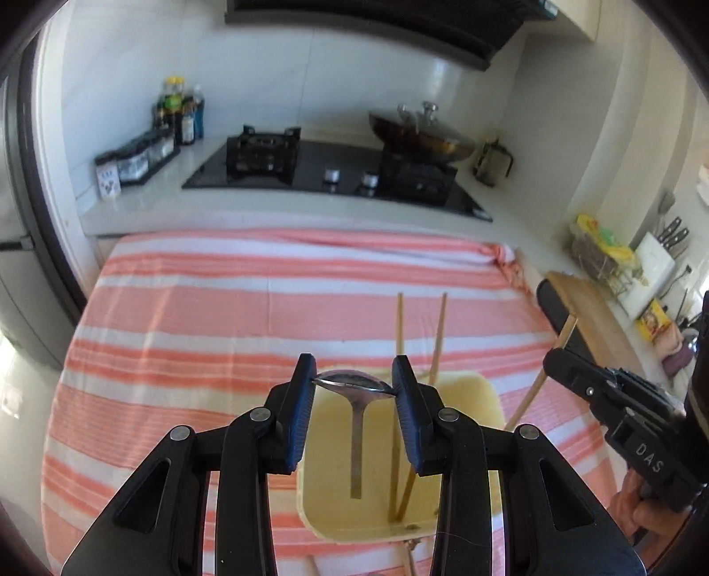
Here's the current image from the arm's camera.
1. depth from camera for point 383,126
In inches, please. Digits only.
23.1
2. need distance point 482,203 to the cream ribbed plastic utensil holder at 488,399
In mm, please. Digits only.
694
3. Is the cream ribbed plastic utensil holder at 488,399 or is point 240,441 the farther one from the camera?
cream ribbed plastic utensil holder at 488,399
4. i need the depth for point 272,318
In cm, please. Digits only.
35.8
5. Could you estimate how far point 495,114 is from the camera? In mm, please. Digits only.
819
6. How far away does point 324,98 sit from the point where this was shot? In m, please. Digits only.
0.766
